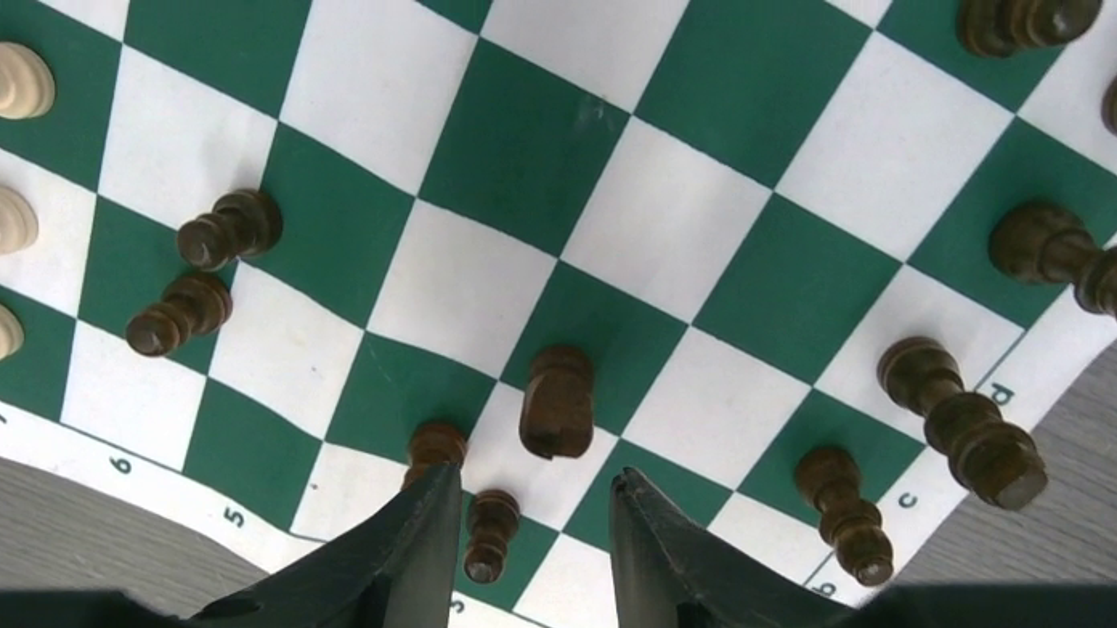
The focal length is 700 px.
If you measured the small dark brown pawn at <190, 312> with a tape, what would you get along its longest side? About 2.7 cm
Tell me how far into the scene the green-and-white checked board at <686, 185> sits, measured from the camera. About 16.0 cm
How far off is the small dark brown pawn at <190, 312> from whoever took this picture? About 17.0 cm
